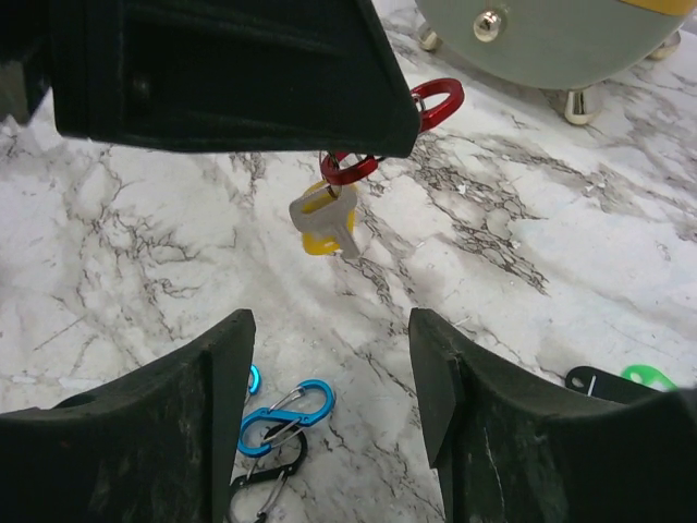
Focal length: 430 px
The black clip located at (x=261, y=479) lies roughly 9.9 centimetres from the fingertips.
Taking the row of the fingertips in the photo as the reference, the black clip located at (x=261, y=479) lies below it.
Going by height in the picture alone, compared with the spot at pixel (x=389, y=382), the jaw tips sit higher.
